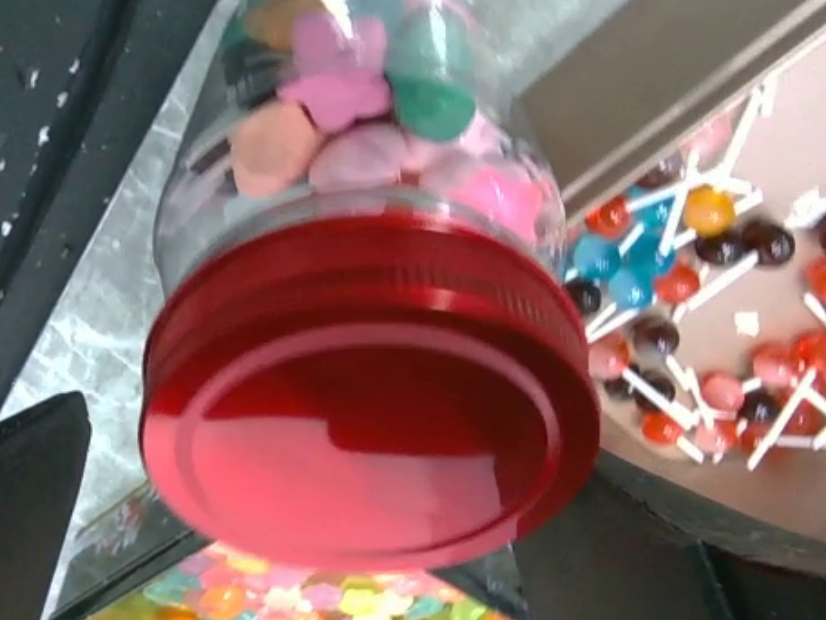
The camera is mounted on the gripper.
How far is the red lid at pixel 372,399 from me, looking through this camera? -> ~3.6 in.
